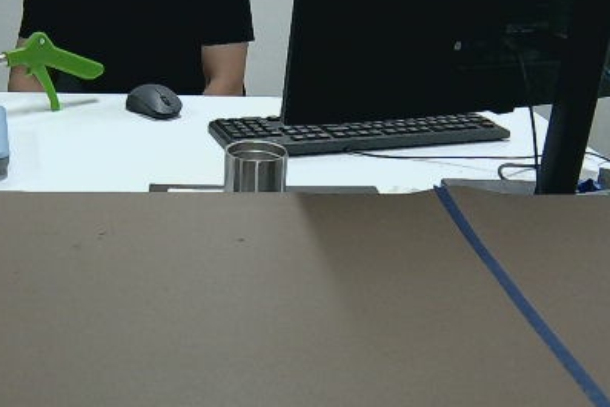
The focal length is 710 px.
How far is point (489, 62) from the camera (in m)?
0.706
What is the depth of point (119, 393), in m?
0.355
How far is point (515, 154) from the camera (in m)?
1.035
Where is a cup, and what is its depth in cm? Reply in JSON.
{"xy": [255, 162], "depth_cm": 62.3}
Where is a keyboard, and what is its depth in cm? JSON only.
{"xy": [306, 143], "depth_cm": 99.0}
